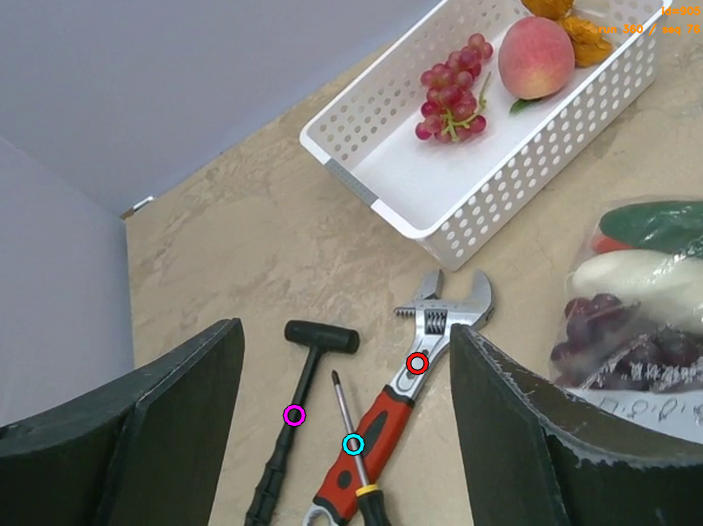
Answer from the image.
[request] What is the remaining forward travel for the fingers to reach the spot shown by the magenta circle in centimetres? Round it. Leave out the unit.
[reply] 10
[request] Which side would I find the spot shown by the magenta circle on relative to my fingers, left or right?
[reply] left
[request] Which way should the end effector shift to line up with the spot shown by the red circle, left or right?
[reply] right
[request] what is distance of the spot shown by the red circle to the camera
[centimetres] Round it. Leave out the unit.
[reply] 42
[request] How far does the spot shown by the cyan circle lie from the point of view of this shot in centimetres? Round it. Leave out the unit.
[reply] 40
